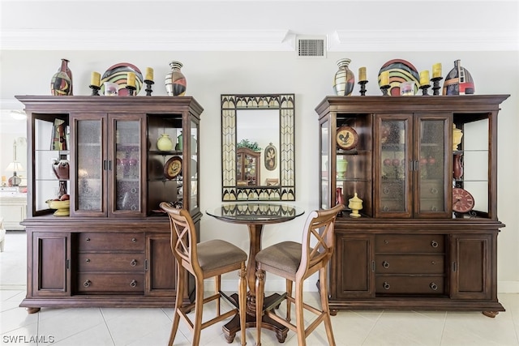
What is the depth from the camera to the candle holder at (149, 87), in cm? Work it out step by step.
Edge pixels: (149, 80), (149, 96)
Physical size parallel to the image plane ≈ 16.3 cm
Size in the image = 96 - 80 = 16 px
Focal length ≈ 240 px
Distance = focal length * physical size / size in the image = 240 * 16.3 / 16 = 244.5 cm
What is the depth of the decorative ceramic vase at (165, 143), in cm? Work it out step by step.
Edge pixels: (164, 133), (164, 151)
Physical size parallel to the image plane ≈ 18.5 cm
Size in the image = 151 - 133 = 18 px
Distance = focal length * physical size / size in the image = 240 * 18.5 / 18 = 246.7 cm
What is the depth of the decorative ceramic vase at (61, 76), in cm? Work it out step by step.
Edge pixels: (61, 58), (62, 95)
Physical size parallel to the image plane ≈ 36.6 cm
Size in the image = sqrt((62 - 61)^2 + (95 - 58)^2) = 37 px
Distance = focal length * physical size / size in the image = 240 * 36.6 / 37 = 237.4 cm
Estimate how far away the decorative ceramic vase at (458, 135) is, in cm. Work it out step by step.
Edge pixels: (455, 124), (455, 150)
Physical size parallel to the image plane ≈ 26.2 cm
Size in the image = 150 - 124 = 26 px
Distance = focal length * physical size / size in the image = 240 * 26.2 / 26 = 241.8 cm
